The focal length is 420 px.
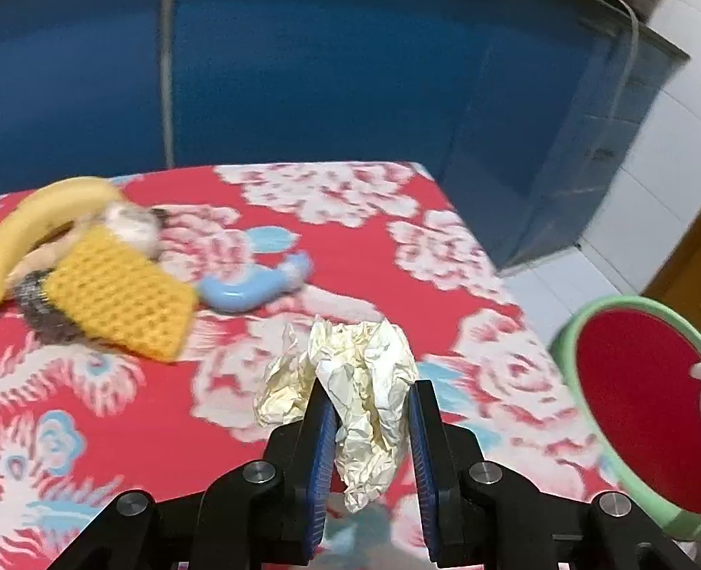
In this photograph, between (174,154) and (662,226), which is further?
(662,226)

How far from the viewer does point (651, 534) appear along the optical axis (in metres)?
0.050

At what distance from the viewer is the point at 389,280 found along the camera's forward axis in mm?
300

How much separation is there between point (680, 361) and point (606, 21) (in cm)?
68.6

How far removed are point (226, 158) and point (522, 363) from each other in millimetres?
439

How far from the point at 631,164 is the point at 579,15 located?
67.3cm

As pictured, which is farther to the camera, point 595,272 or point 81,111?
point 595,272

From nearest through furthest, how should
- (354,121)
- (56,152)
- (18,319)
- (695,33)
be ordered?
(18,319)
(56,152)
(354,121)
(695,33)

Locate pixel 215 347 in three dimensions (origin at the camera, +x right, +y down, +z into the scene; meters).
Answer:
(-0.080, 0.037, 0.239)

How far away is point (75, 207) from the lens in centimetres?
27.1

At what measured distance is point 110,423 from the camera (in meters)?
0.192

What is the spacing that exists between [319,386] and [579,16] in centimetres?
81.8

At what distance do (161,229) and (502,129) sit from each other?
2.153ft

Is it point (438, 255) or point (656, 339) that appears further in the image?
point (656, 339)

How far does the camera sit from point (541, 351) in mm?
274

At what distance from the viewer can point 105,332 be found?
7.96 inches

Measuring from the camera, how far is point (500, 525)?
0.059 m

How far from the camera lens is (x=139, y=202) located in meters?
0.319

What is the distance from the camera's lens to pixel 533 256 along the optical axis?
3.895ft

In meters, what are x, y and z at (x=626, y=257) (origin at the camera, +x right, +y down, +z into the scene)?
(0.904, -0.089, 1.172)

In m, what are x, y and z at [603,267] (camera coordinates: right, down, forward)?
(0.863, -0.058, 1.260)

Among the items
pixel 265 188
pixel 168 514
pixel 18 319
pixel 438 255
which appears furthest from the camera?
pixel 265 188

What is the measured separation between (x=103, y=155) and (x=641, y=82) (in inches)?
46.54
